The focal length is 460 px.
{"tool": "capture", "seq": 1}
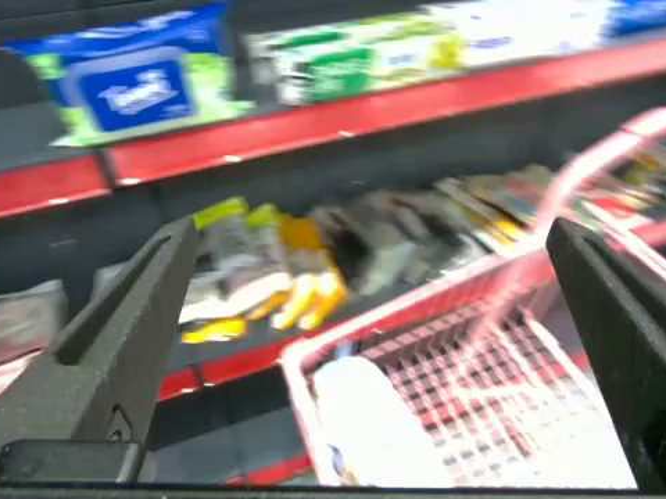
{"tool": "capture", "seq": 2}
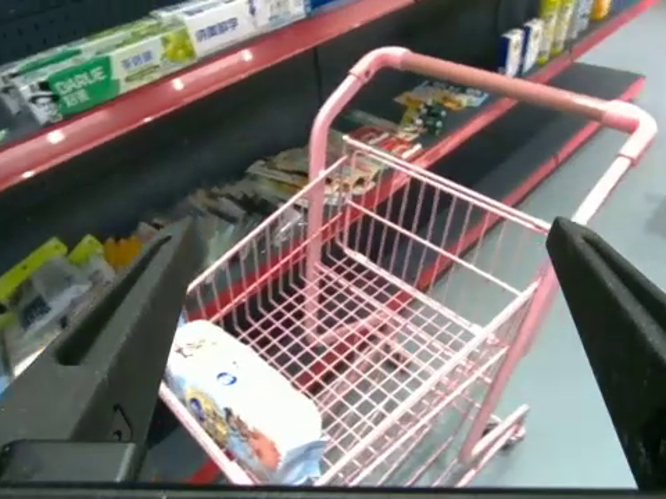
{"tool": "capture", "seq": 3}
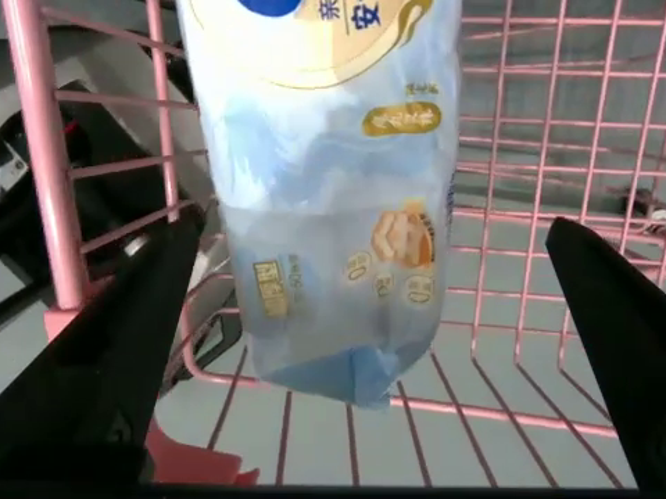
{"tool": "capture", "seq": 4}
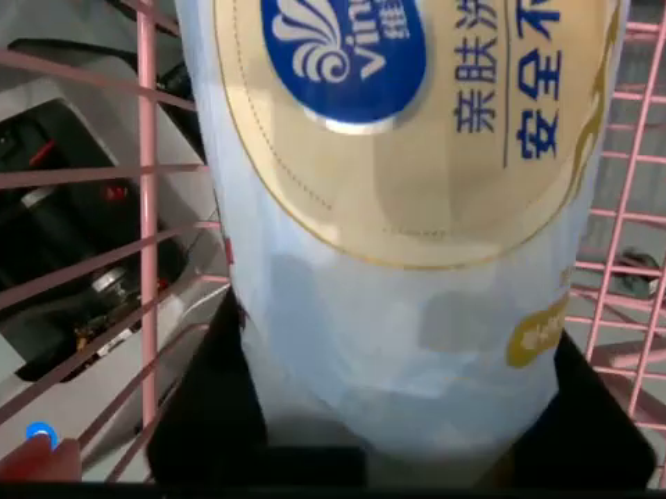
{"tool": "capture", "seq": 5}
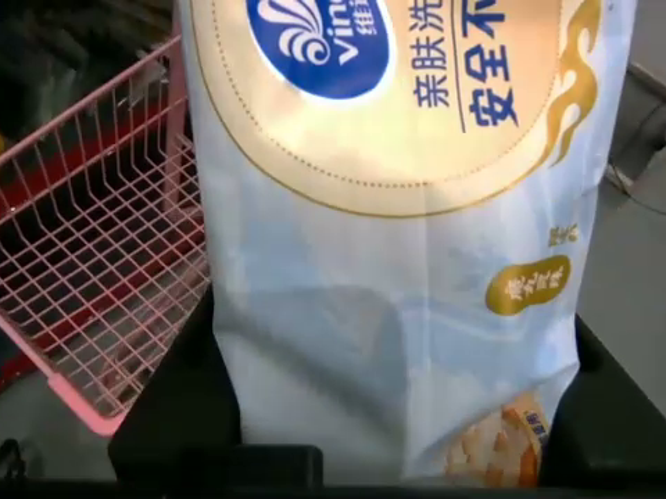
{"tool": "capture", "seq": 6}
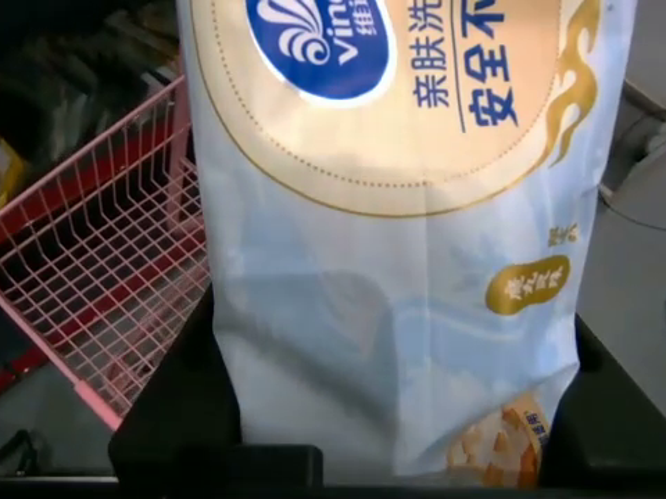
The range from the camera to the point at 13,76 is eighty-two centimetres.
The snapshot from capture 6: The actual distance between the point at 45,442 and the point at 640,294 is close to one hundred seventy-eight centimetres.
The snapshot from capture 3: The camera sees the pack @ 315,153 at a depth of thirteen centimetres.
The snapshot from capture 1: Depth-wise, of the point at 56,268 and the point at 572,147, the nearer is the point at 56,268.
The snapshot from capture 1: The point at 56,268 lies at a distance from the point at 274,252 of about forty-four centimetres.
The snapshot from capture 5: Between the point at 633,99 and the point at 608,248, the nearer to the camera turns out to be the point at 608,248.
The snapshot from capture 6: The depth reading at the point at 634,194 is one hundred sixty-nine centimetres.
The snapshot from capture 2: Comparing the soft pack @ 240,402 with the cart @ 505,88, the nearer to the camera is the soft pack.
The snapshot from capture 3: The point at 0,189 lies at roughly seventy-three centimetres from the camera.
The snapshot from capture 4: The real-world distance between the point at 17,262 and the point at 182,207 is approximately twenty-six centimetres.
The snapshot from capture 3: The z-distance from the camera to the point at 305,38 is twelve centimetres.
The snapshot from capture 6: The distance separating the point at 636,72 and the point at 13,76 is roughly two hundred thirty-one centimetres.
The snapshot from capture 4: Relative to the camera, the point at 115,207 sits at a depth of sixty-three centimetres.
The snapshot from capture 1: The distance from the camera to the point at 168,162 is fifty centimetres.
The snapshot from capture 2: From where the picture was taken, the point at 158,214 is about one hundred centimetres away.
